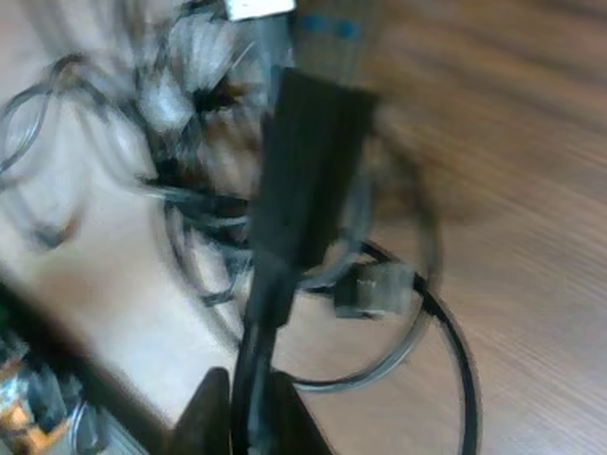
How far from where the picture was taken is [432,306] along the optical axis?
5.97 inches

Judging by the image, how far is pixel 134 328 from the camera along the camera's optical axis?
300 mm

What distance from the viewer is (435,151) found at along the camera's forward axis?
0.13 metres

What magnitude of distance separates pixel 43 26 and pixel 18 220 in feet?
0.58

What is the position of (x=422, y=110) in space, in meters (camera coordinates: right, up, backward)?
(0.028, 0.027, -0.123)

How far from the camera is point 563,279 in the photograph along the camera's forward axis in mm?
125

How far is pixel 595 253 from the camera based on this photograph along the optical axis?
117 mm

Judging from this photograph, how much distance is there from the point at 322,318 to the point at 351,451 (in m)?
0.07

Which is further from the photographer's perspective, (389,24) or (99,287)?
(99,287)

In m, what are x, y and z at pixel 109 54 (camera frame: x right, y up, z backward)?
(-0.072, 0.064, -0.182)

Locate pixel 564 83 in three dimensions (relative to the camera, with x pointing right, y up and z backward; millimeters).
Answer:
(50, 28, -103)

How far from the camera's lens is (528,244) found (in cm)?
12.5

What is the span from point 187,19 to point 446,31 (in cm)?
7.9

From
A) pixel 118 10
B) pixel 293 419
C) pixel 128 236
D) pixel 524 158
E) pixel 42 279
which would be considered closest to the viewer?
pixel 293 419

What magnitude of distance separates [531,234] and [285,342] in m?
0.11

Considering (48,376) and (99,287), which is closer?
(99,287)

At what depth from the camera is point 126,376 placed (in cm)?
35.1

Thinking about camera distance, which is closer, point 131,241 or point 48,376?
point 131,241

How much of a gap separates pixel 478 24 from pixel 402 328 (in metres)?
0.09

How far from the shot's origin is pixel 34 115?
0.24 metres

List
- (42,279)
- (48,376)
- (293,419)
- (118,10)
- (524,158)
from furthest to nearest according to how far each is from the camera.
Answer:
(48,376)
(42,279)
(118,10)
(524,158)
(293,419)

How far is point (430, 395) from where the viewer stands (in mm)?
173

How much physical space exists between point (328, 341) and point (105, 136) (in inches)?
4.88
